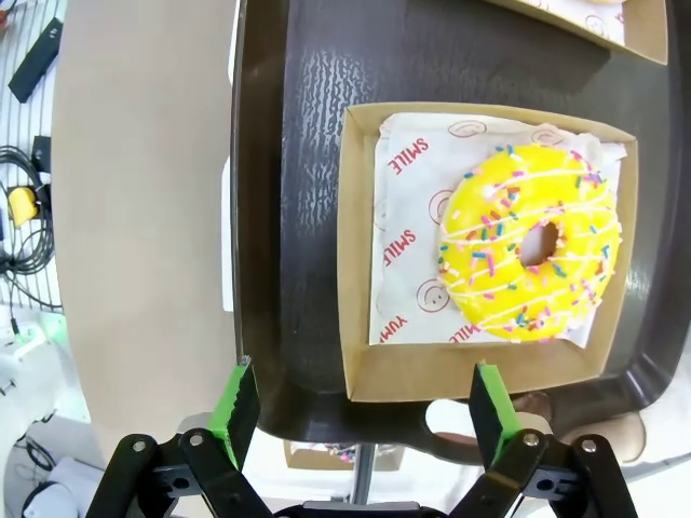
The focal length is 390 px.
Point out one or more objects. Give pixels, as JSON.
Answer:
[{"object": "yellow donut", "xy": [528, 243]}]

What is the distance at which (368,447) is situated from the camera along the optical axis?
0.244 metres

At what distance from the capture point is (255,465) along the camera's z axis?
1.528 ft

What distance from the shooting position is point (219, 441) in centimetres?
9.3

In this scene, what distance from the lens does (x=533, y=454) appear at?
3.21 inches

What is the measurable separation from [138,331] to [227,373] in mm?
122

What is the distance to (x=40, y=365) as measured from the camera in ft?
1.714

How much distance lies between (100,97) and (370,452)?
0.445 m

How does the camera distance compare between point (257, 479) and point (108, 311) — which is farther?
point (257, 479)

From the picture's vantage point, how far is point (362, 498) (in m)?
0.249

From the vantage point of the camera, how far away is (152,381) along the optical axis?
447 millimetres

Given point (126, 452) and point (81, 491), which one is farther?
point (81, 491)

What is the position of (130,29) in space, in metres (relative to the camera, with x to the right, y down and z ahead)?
(-0.241, -0.267, 0.333)

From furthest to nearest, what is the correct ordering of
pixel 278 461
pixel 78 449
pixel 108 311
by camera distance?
pixel 78 449 → pixel 278 461 → pixel 108 311

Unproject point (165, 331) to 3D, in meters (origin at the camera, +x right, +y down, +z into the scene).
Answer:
(-0.214, 0.076, 0.429)

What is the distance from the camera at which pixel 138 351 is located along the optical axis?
43.6cm

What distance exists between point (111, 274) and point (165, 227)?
3.83 inches

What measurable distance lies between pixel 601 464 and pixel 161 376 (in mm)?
484
